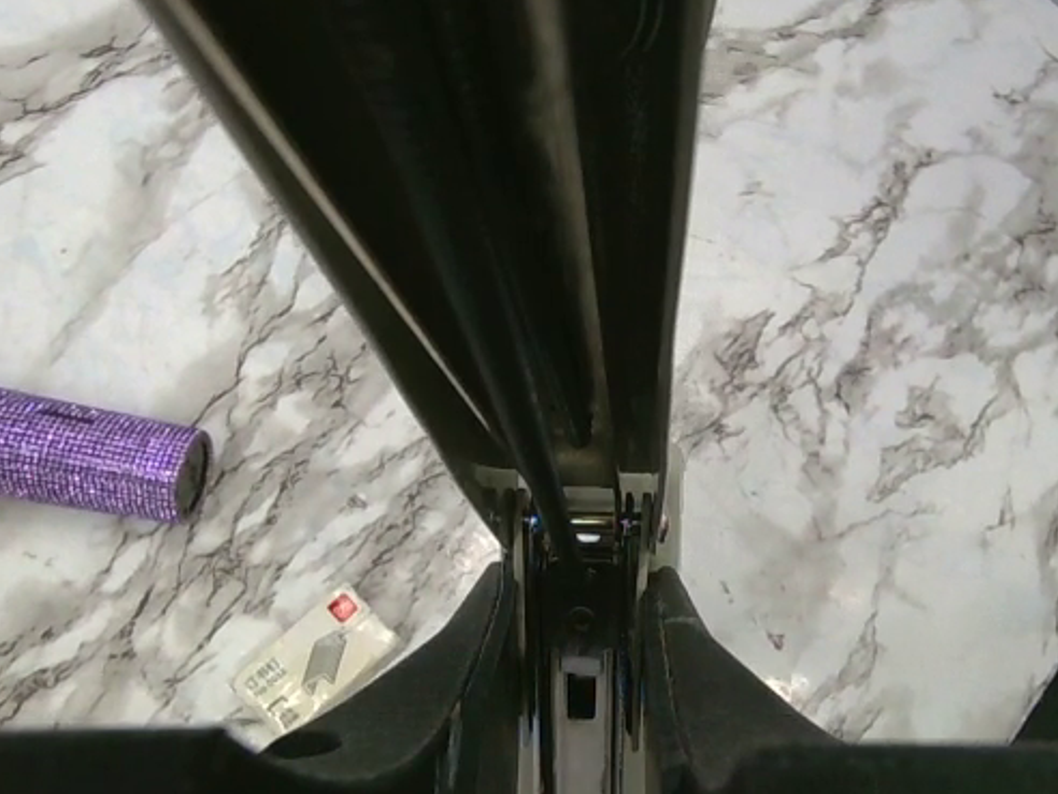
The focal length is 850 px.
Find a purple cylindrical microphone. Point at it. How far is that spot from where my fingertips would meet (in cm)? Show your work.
Where the fingertips would meet: pixel (588, 579), depth ≈ 14.9 cm
Purple cylindrical microphone: pixel (1, 442), depth ≈ 28.7 cm
Ahead = object depth − fingertip depth = 28.7 − 14.9 = 13.8 cm
Right of the fingertips ≈ -20.9 cm
Down from the fingertips ≈ -2.9 cm
Distance = √(ahead² + right² + down²) = √(13.8² + (-20.9)² + (-2.9)²) = 25.2 cm
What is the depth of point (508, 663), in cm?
9.5
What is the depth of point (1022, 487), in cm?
40.4
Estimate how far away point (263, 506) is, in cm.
33.3
